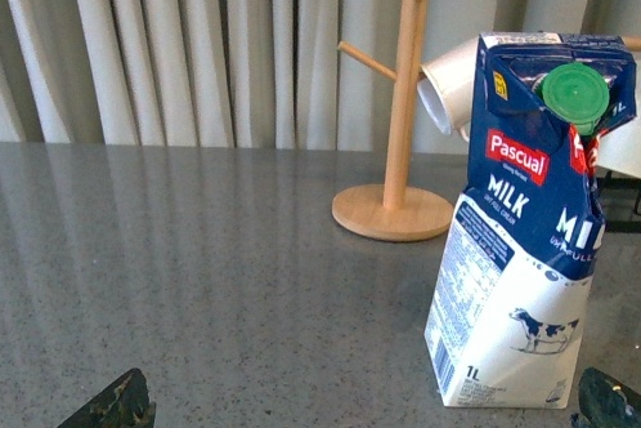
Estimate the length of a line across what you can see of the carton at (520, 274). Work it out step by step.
True span ≈ 19.8 cm
Edges: (496, 405), (565, 35)
Span in pixels = √((565 − 496)² + (405 − 35)²) = 376 px
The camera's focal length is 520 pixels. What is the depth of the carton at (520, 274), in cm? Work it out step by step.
Distance = focal length × true span / span in pixels = 520 × 19.8 / 376 = 27.4 cm
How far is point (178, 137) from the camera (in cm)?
73.9
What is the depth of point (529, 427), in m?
0.293
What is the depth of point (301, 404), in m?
0.303
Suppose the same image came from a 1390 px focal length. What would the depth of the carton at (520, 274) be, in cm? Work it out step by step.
Distance = focal length × true span / span in pixels = 1390 × 19.8 / 376 = 73.2 cm
